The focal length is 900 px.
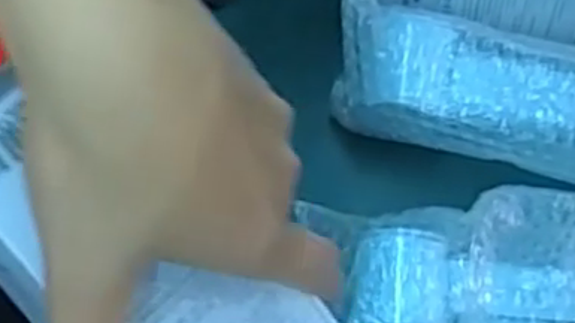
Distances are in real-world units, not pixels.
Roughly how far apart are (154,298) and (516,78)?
10.65 inches

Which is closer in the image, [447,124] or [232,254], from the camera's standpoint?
[232,254]

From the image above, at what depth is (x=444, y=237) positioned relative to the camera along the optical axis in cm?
46.5

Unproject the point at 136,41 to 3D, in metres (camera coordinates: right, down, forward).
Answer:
(-0.039, -0.031, 0.233)

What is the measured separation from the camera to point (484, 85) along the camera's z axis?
49.0cm

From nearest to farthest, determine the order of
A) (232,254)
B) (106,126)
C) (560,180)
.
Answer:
1. (106,126)
2. (232,254)
3. (560,180)

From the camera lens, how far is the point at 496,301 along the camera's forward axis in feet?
1.52

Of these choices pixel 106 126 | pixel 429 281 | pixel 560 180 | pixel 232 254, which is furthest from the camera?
pixel 560 180

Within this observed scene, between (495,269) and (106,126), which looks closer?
(106,126)

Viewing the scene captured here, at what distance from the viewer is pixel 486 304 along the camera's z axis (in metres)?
0.45

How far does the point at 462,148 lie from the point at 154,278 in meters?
0.26

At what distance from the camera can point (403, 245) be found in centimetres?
46.4

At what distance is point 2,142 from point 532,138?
1.000 feet

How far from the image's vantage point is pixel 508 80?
490 mm

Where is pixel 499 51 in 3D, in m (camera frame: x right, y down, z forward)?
(0.118, -0.061, 0.496)

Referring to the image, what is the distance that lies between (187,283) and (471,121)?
23.8 centimetres

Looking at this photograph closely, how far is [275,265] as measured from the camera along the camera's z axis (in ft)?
0.93

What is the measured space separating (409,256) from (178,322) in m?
0.18

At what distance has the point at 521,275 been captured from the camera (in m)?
0.46

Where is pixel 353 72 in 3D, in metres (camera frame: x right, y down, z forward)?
(0.037, -0.051, 0.510)

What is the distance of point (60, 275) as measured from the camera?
256 millimetres

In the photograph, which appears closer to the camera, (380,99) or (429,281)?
(429,281)

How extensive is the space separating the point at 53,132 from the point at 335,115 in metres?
0.31
